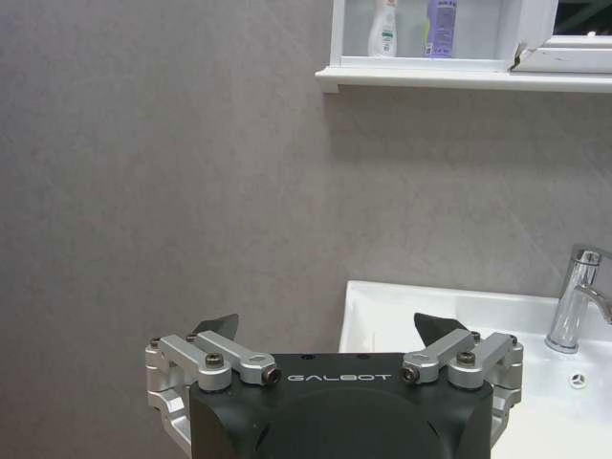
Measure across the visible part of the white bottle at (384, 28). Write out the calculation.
True size: about 3.8 cm
Edges: (371, 28), (395, 28)
Apparent size = 395 - 371 = 24 px
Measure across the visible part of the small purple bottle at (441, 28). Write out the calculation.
True size: about 4.1 cm
Edges: (427, 27), (454, 29)
Apparent size = sqrt((454 - 427)^2 + (29 - 27)^2) = 27 px
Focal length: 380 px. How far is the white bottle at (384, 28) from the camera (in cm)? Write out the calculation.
Depth = focal length * true size / apparent size = 380 * 3.8 / 24 = 60.2 cm
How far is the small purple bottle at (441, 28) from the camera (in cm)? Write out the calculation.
Depth = focal length * true size / apparent size = 380 * 4.1 / 27 = 57.7 cm
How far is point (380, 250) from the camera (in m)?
0.750
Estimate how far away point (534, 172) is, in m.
0.682
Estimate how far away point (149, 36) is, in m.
0.720
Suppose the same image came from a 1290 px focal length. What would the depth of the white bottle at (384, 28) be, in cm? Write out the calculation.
Depth = focal length * true size / apparent size = 1290 * 3.8 / 24 = 204.2 cm
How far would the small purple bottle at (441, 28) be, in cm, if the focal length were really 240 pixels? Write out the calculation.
Depth = focal length * true size / apparent size = 240 * 4.1 / 27 = 36.4 cm
